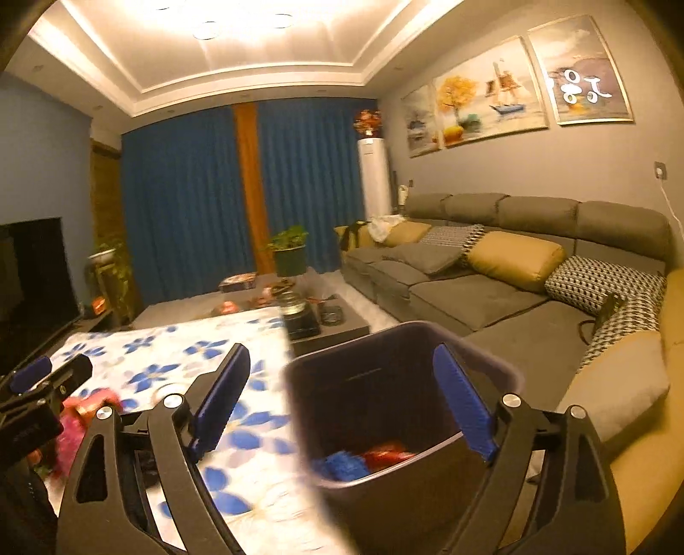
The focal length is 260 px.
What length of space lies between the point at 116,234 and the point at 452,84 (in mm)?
4095

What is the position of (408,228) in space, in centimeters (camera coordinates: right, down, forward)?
(64.7, -49.0, 243.2)

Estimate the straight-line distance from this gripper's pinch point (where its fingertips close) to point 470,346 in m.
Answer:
0.236

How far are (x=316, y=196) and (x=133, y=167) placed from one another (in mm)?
2603

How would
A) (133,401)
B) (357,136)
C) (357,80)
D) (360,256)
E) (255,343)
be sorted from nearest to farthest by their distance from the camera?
(133,401), (255,343), (360,256), (357,80), (357,136)

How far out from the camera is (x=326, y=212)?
3.424 m

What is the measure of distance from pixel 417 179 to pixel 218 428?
10.466ft

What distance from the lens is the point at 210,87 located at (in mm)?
2206

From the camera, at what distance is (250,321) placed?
61.3 cm

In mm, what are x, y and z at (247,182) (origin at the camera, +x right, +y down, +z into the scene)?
(-1162, -1226, 3026)

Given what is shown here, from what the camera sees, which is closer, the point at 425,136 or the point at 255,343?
the point at 255,343

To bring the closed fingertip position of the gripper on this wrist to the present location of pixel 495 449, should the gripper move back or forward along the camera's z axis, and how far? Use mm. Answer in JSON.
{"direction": "back", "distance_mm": 78}

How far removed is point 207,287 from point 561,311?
140.60 inches

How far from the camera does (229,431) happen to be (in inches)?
10.84

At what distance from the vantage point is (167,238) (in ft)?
9.347

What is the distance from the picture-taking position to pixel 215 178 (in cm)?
289.0

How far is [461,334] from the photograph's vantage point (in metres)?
1.103

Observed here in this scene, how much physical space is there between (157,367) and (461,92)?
2.732 metres

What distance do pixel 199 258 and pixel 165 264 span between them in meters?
0.507

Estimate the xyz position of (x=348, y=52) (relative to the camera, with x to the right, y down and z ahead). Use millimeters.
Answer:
(93, -2552, 2149)

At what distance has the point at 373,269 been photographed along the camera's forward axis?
2057 mm

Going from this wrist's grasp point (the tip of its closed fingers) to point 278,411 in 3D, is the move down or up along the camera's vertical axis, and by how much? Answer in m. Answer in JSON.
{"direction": "down", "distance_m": 0.139}

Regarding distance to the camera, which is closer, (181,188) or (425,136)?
(425,136)

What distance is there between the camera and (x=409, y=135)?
2753 millimetres

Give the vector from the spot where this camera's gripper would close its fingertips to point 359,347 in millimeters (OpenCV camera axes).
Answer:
(28, 64, 256)

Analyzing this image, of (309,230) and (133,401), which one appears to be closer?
(133,401)

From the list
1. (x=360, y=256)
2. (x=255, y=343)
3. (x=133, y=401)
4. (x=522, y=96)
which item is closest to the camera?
(x=133, y=401)
